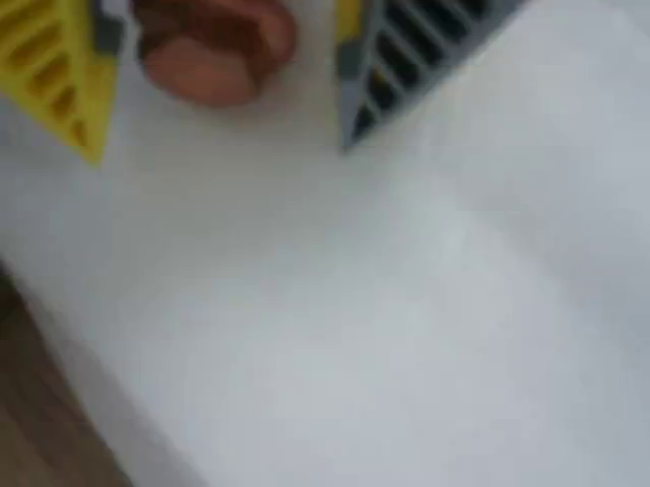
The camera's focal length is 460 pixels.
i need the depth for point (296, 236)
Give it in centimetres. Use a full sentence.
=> The range from the camera to point (296, 236) is 14.1 centimetres.
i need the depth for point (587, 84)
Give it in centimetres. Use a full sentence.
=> The range from the camera to point (587, 84) is 15.0 centimetres.
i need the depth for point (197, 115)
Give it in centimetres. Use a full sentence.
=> The range from the camera to point (197, 115) is 13.3 centimetres.
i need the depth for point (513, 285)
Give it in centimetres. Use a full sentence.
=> The range from the camera to point (513, 285) is 15.2 centimetres.
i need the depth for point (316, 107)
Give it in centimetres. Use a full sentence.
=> The range from the camera to point (316, 107) is 13.8 centimetres.
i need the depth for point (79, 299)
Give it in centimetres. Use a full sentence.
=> The range from the camera to point (79, 299) is 13.3 centimetres.
